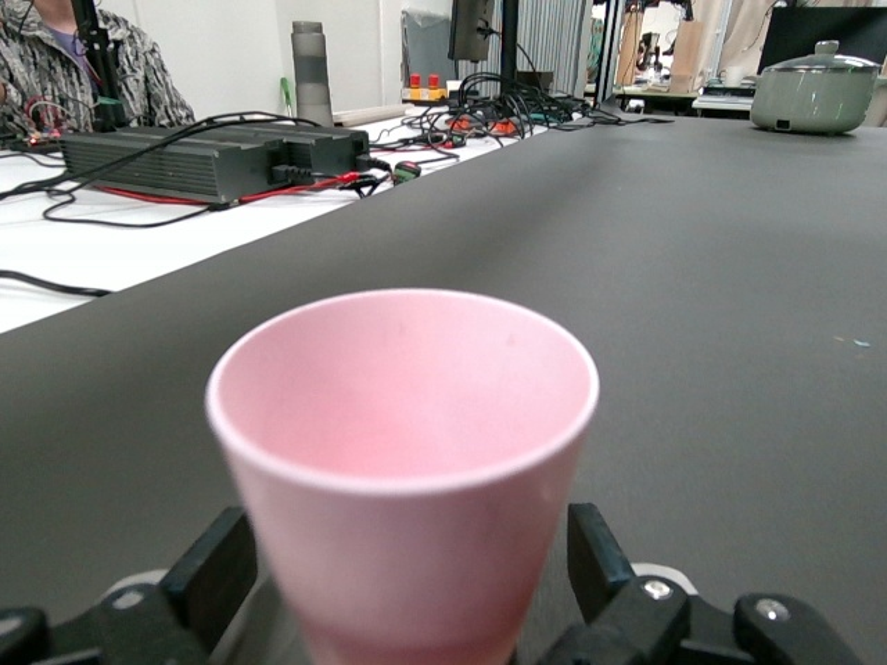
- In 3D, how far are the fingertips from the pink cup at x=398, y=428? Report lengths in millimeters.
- Approx. 40 mm
